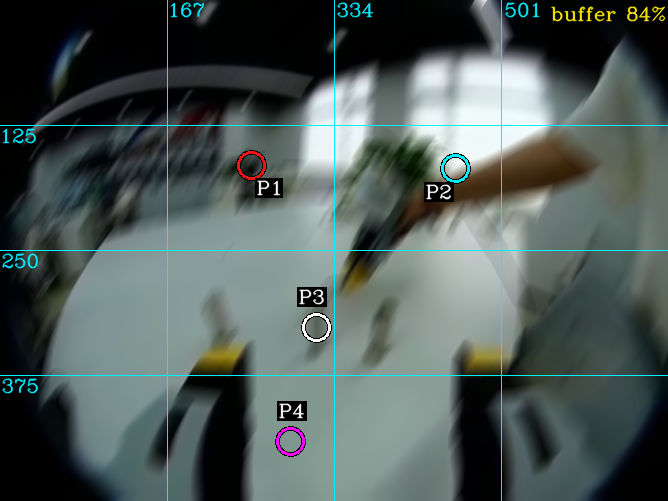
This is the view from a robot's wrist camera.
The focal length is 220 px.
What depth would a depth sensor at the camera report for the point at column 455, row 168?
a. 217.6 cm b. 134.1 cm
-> a
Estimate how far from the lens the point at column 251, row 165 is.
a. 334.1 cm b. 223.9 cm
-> a
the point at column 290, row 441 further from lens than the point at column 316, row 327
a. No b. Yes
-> a
